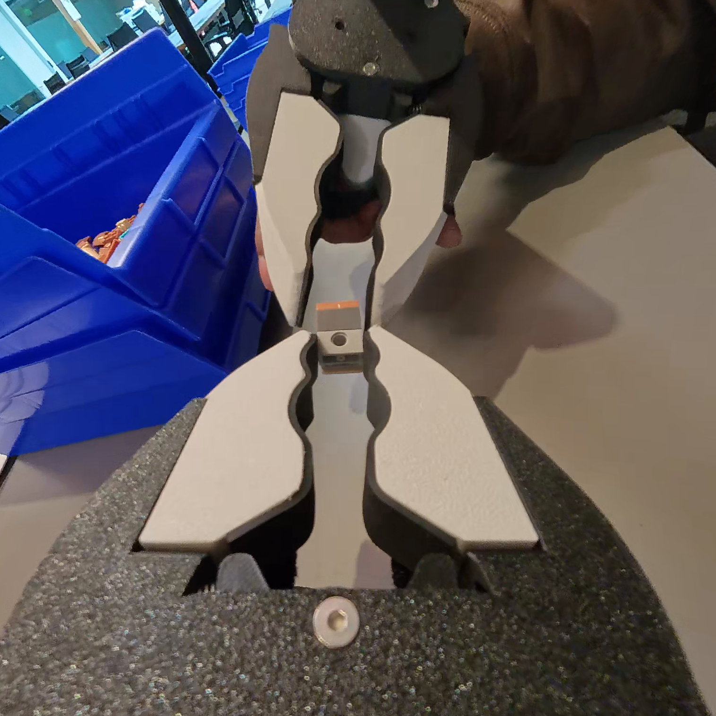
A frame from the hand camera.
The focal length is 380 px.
what is distance of pixel column 156, row 470 to the camera
(in centimetres) The camera is 7.4 centimetres from pixel column 156, row 470.
At what distance from the camera does pixel column 471, row 267 appear in centimetres? Depth: 26.9 centimetres.
Which is further into the scene, pixel column 496, row 81 or pixel column 278, row 479? I'd go with pixel column 496, row 81.
Camera distance of pixel column 397, row 624 in centimetres? Close to 4.9 centimetres.
In this picture, how far from the camera is pixel column 454, row 604 in centimetres? Depth: 5.2 centimetres.
Please tell me the depth of pixel column 556, row 353 as seen from the camera. (in centimetres) Depth: 20.9 centimetres.
